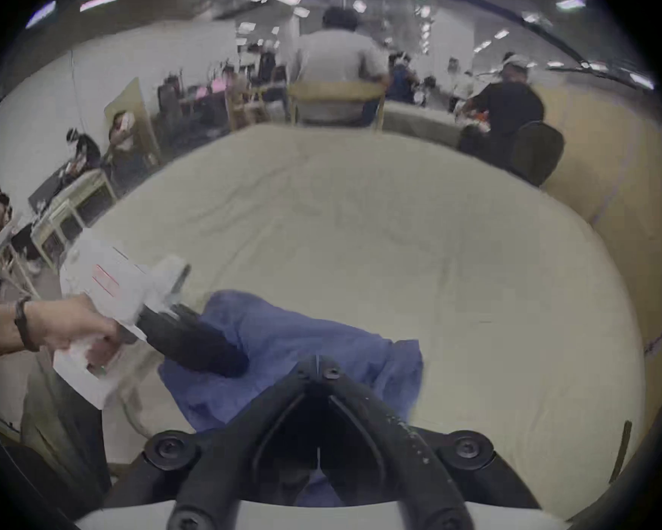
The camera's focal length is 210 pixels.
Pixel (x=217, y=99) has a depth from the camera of 254.3 centimeters.
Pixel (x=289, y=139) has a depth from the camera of 74.8 centimeters.
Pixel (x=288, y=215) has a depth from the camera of 39.8 centimeters.
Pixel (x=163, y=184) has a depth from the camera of 54.6 centimeters.
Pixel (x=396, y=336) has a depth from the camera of 24.3 centimeters.
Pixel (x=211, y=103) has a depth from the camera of 254.6 centimeters.
